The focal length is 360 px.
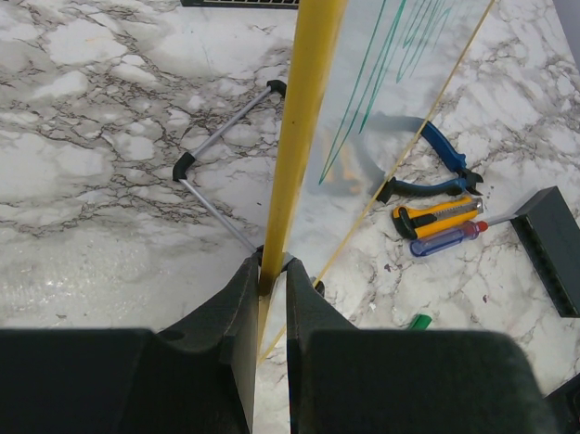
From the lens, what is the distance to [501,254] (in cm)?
47.1

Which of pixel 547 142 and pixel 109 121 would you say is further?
pixel 547 142

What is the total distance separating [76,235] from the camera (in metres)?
0.265

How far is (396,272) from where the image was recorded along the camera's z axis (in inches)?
15.25

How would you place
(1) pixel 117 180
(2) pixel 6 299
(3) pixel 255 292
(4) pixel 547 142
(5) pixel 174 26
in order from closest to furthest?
(3) pixel 255 292 → (2) pixel 6 299 → (1) pixel 117 180 → (5) pixel 174 26 → (4) pixel 547 142

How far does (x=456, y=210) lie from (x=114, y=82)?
1.244 ft

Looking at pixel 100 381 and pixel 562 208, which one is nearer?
pixel 100 381

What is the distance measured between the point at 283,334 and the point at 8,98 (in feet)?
0.925

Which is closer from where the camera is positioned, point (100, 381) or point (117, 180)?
point (100, 381)

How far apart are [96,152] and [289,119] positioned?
25.7 cm

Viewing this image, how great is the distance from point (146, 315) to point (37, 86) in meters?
0.194

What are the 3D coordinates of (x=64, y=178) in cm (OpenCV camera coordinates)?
(-16.9, -2.9, 27.0)

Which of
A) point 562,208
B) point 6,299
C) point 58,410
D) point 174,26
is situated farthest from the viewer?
point 562,208

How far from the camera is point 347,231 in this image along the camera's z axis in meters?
0.363

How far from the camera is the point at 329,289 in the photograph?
13.69 inches

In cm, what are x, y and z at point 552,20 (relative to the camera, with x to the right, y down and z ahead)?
(50.3, -37.6, 69.3)

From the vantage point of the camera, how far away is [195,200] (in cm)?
30.9

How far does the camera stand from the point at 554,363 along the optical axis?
46.8cm

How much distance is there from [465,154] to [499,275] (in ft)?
0.539

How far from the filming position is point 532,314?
0.471 metres

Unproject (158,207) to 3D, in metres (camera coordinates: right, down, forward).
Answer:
(-0.107, -0.008, 0.295)

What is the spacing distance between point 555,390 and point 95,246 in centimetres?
55.7

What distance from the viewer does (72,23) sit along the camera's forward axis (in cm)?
29.9
